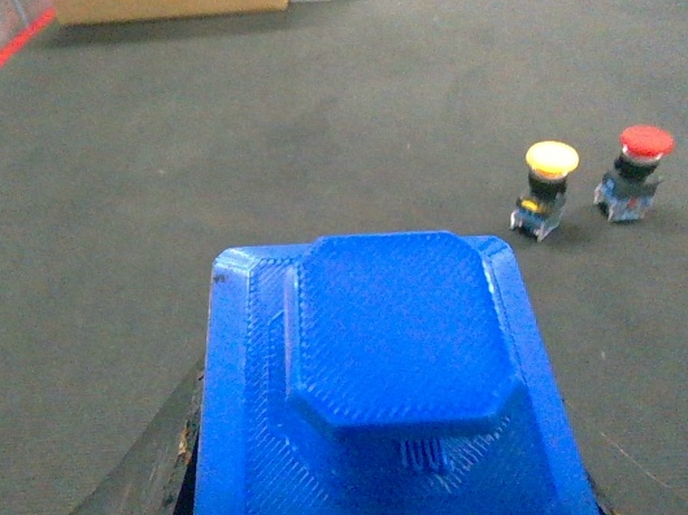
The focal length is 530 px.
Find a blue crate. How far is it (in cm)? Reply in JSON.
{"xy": [384, 405], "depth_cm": 5.9}
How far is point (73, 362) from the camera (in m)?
0.407
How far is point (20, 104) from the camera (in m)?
0.794
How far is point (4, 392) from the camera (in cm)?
39.0
